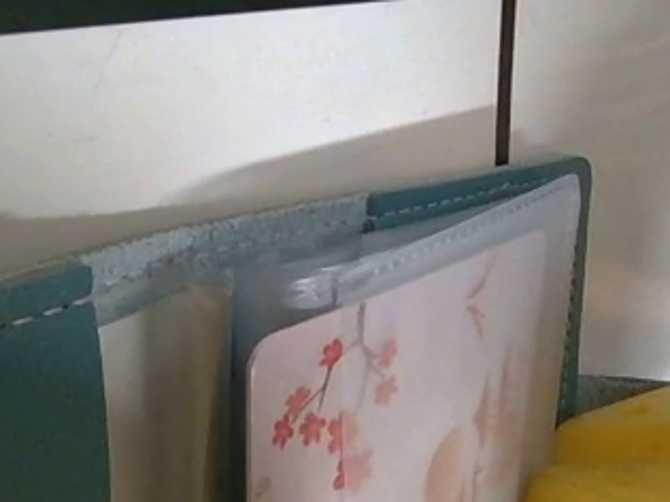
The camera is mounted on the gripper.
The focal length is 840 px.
When the spot at pixel x=441, y=407 and the spot at pixel x=107, y=273 are compared by distance to the camera, the closer is the spot at pixel x=107, y=273.
When the spot at pixel x=126, y=183 and the spot at pixel x=603, y=356 are compared by distance to the camera, the closer is the spot at pixel x=126, y=183.
When the spot at pixel x=249, y=226 and the spot at pixel x=1, y=71 are compared by distance to the camera, the closer is the spot at pixel x=1, y=71.
The camera sees the spot at pixel x=390, y=81 at a depth of 10.7 centimetres.
